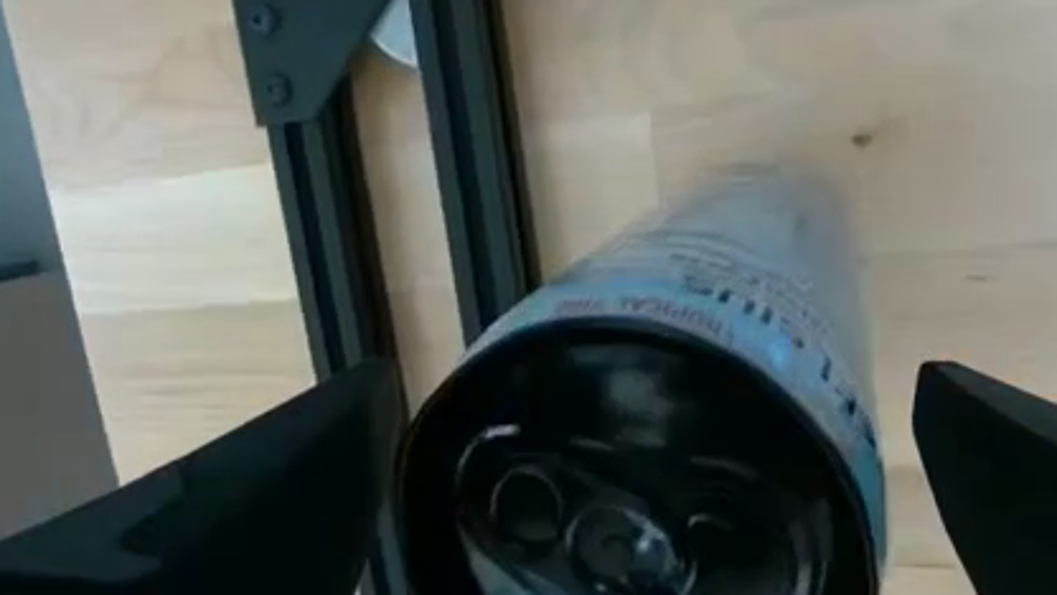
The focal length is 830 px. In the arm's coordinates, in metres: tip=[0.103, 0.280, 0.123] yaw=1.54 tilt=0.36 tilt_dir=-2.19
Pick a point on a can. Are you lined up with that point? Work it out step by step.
Can: at (639, 486)
Spot straight below the gripper: (652, 393)
Error right in the picture ≈ 0.003 m
Error up in the picture ≈ -0.003 m
Picture right, in the arm's axes = (cos(yaw), sin(yaw)) = (cos(1.54), sin(1.54)) = (0.031, 1.000)
Picture up, in the arm's axes = (-sin(yaw), cos(yaw)) = (-1.000, 0.031)
Move = error right * picture right + error up * picture up = 0.003 * (0.031, 1.000) + (-0.003) * (-1.000, 0.031) = (0.003, 0.003) m
Goal = tip + move = (0.103, 0.280) + (0.003, 0.003) = (0.106, 0.283) m
Distance to move = sqrt(0.003^2 + 0.003^2) = 0.004 m
Lined up (within 0.02 m)? 0.004 < 0.02, so yes
